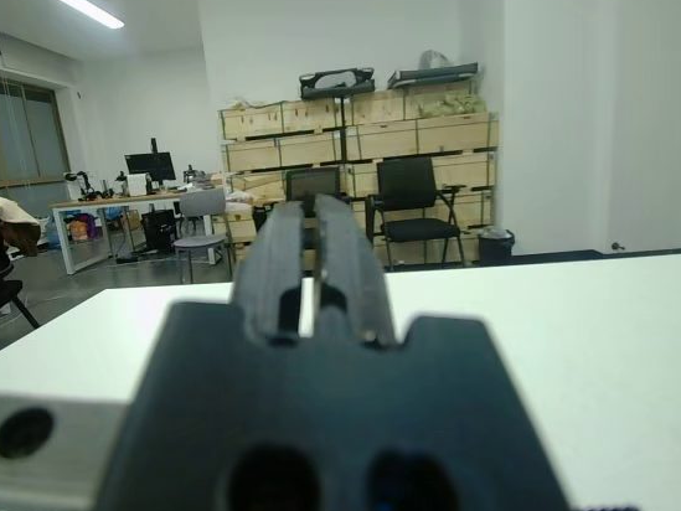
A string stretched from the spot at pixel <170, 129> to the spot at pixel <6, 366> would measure 13.6 feet.
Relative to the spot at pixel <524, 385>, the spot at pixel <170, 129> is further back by 11.7 feet.
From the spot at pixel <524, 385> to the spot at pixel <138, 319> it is 1.6 feet.
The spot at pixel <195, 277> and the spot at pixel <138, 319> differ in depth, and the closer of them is the spot at pixel <138, 319>.
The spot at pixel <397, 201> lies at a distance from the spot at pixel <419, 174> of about 0.7 feet.
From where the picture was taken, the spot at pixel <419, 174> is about 8.0 feet away.
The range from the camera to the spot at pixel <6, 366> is 1.3 feet.
